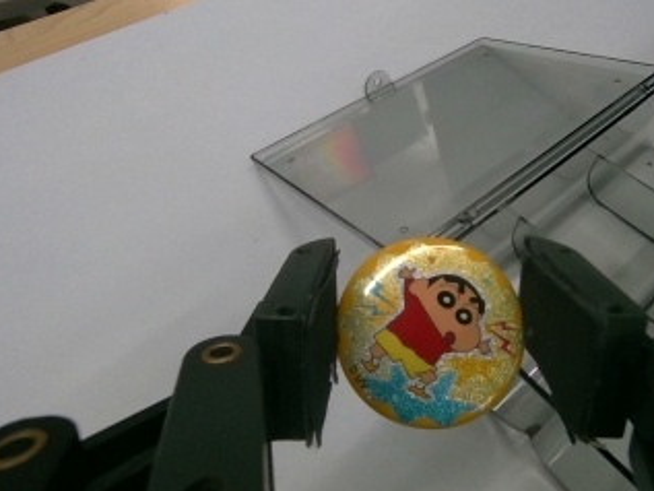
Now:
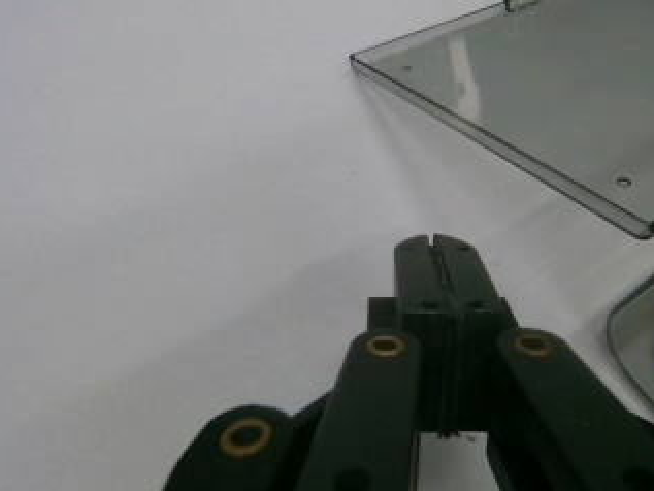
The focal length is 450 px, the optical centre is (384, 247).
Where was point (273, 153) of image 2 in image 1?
[198, 235]
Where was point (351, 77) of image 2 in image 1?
[254, 169]
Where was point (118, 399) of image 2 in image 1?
[103, 409]
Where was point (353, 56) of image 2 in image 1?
[253, 156]
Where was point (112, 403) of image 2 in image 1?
[99, 412]
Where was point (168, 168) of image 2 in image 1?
[125, 255]
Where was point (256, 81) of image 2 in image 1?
[184, 184]
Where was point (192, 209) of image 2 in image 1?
[144, 281]
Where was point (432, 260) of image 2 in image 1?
on the gripper
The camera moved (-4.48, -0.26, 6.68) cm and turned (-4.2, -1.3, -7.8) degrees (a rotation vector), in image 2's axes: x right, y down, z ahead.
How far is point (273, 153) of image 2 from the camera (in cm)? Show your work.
In image 1: (198, 235)
Lens distortion: small
Corrected for the turn = (198, 235) rotated by (4.2, 1.3, 7.8) degrees = (214, 178)
Parallax in x = 214 − 273 = -59 px
Pixels from centre = 214 − 384 = -170 px
Depth = (focal length × move right − pixels from centre × move ahead) ÷ parallax = (450 × (-4.48) − (-170) × 6.68) ÷ (-59) = (-2016 − (-1135.6)) ÷ (-59) = -880.4 ÷ (-59) = 14.9 cm
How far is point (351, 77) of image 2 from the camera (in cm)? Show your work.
In image 1: (254, 169)
Lens distortion: small
Corrected for the turn = (254, 169) rotated by (4.2, 1.3, 7.8) degrees = (277, 119)
Parallax in x = 277 − 351 = -74 px
Pixels from centre = 277 − 384 = -107 px
Depth = (focal length × move right − pixels from centre × move ahead) ÷ parallax = (450 × (-4.48) − (-107) × 6.68) ÷ (-74) = (-2016 − (-714.76)) ÷ (-74) = -1301.24 ÷ (-74) = 17.6 cm
